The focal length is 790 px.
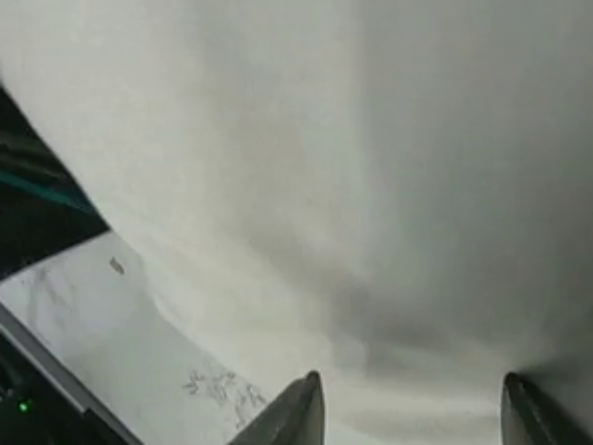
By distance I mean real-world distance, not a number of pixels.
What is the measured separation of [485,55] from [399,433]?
0.10m

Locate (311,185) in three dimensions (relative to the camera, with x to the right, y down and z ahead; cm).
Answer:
(0.3, -0.7, 15.1)

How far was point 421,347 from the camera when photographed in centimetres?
15.2

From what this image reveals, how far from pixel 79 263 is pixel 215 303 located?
150 mm

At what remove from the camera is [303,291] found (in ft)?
0.56

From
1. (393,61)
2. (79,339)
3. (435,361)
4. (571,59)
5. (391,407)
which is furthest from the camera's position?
(79,339)

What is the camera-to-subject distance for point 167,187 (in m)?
0.18

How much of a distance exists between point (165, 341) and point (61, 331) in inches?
5.39

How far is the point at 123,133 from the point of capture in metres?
0.18

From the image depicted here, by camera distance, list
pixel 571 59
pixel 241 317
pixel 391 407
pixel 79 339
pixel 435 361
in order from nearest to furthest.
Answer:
pixel 571 59 < pixel 435 361 < pixel 391 407 < pixel 241 317 < pixel 79 339

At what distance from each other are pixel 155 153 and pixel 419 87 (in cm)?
7.7

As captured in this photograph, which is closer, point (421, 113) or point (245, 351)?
point (421, 113)

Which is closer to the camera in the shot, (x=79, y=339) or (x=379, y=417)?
(x=379, y=417)

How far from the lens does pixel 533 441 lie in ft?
0.35

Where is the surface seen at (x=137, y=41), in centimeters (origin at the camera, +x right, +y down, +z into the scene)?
(-3.1, -3.6, 16.7)

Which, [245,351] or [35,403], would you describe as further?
[35,403]

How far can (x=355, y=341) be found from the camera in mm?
166

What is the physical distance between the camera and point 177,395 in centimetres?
31.6

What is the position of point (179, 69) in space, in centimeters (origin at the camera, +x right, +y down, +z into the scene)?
(-2.2, -3.0, 16.3)

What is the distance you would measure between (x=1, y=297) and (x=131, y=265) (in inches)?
9.20

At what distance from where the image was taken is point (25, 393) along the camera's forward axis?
0.52m

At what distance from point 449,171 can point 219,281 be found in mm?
82

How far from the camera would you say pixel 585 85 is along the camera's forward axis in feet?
0.32
